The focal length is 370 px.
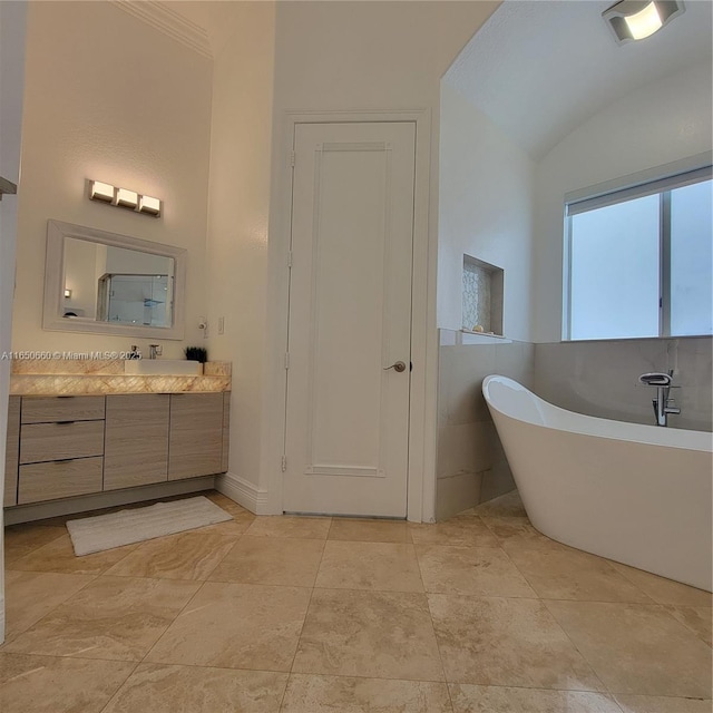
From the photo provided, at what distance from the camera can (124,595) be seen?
141cm

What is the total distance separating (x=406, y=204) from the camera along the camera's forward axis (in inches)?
87.8

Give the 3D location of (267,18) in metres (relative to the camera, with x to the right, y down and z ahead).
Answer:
(-0.56, -2.13, 2.34)

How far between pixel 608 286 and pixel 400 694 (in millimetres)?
3034

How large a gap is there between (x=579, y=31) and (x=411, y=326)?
207cm

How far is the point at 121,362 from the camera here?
2.65m

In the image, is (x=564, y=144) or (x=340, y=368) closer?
(x=340, y=368)

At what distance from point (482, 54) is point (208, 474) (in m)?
3.17

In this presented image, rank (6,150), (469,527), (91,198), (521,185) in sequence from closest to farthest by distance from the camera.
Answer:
1. (6,150)
2. (469,527)
3. (91,198)
4. (521,185)

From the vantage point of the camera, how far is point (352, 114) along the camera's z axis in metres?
2.25

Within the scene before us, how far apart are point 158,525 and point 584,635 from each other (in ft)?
6.65

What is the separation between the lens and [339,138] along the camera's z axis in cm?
227

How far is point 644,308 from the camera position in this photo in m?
2.71

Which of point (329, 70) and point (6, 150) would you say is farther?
point (329, 70)

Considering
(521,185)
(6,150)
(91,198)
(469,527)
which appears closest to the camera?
(6,150)

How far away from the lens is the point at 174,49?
2.94 metres

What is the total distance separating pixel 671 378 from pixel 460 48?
2386 millimetres

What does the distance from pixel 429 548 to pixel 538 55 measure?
3.01 m

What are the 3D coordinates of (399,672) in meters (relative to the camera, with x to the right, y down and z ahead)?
(0.12, 0.90, 1.06)

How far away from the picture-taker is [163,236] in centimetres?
289

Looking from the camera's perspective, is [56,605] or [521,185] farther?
[521,185]

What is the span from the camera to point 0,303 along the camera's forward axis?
112 cm

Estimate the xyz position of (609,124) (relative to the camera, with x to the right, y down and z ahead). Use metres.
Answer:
(1.94, -1.78, 2.85)
